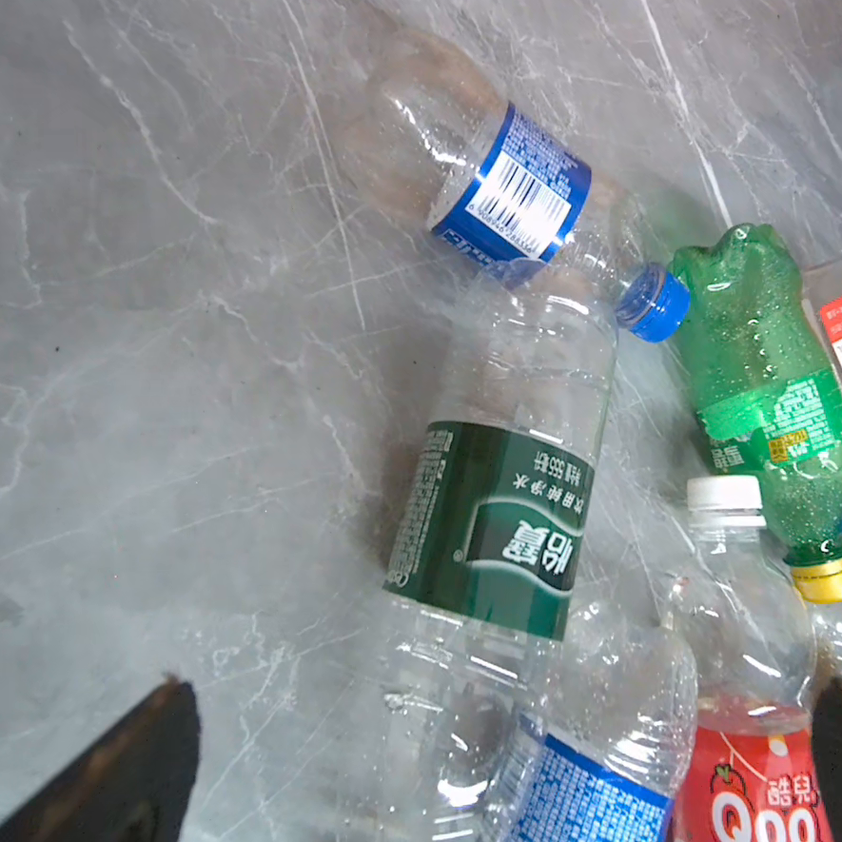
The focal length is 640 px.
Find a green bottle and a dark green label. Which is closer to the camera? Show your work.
Green bottle: at (762, 378), depth ≈ 27.6 cm
Dark green label: at (489, 537), depth ≈ 19.8 cm
Comparison: 19.8 < 27.6
Closer to the camera: dark green label
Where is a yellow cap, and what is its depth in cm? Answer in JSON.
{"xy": [832, 580], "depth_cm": 28.3}
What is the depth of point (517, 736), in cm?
22.8
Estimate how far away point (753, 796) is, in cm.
22.8
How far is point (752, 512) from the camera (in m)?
0.274
